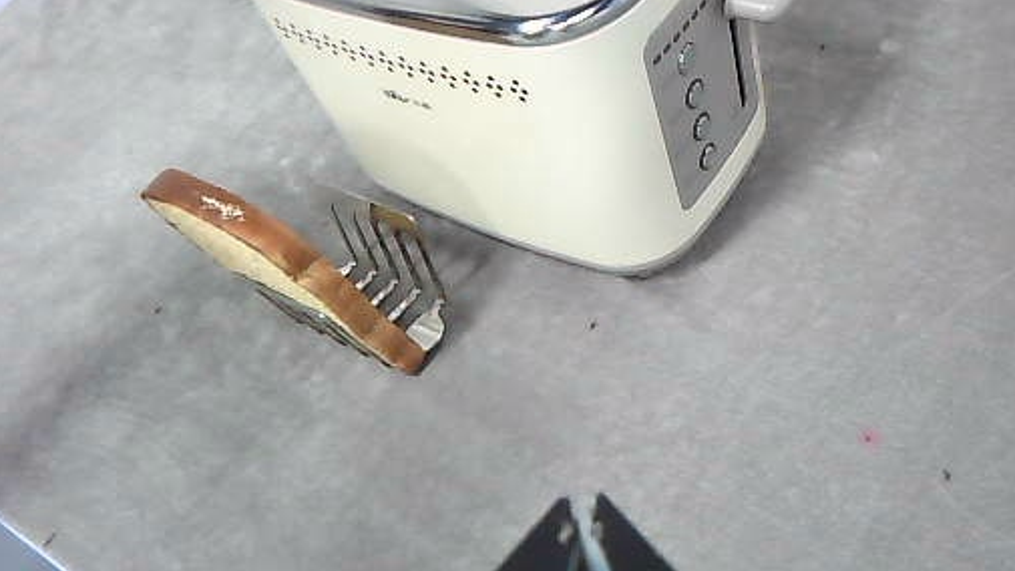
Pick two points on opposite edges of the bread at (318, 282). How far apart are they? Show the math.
Actual size: about 14.8 cm
Endpoints: (151, 182), (413, 340)
Size in pixels = sqrt((413 - 151)^2 + (340 - 182)^2) = 306 px
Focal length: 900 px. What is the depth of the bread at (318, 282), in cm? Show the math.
Depth = focal length * actual size / size in pixels = 900 * 14.8 / 306 = 43.5 cm
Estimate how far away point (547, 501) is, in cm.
44.7
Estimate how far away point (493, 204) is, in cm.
49.4
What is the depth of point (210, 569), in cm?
47.6
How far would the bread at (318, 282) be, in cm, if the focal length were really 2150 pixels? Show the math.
Depth = focal length * actual size / size in pixels = 2150 * 14.8 / 306 = 104.0 cm
